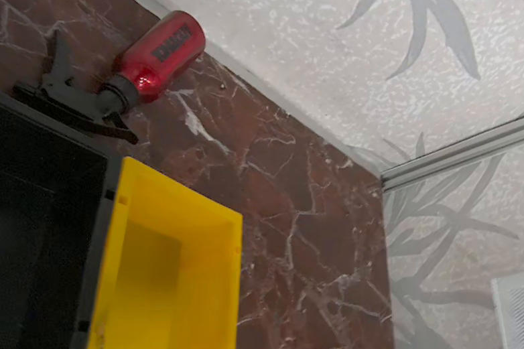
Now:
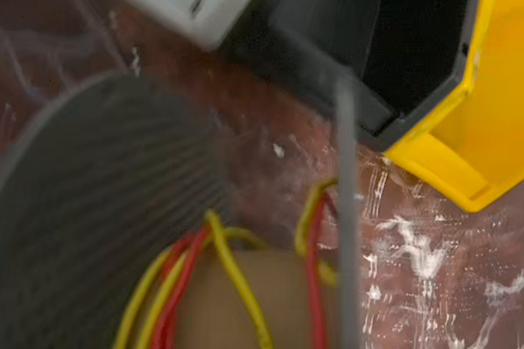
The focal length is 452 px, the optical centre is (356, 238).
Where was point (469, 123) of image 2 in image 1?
[176, 342]
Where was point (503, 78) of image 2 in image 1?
[198, 297]
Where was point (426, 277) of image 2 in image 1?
out of view
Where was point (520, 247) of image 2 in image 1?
out of view
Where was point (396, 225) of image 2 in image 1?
out of view
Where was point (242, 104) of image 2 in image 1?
out of view
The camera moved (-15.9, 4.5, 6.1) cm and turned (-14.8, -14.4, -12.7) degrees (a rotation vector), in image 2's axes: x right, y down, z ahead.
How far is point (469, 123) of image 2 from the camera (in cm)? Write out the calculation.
Match in image 1: (176, 342)
Lens distortion: small, but non-square pixels can throw off triangulation
Estimated depth ≈ 39.4 cm
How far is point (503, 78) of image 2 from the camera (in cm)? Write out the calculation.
Match in image 1: (198, 297)
Lens distortion: small, but non-square pixels can throw off triangulation
Estimated depth ≈ 38.3 cm
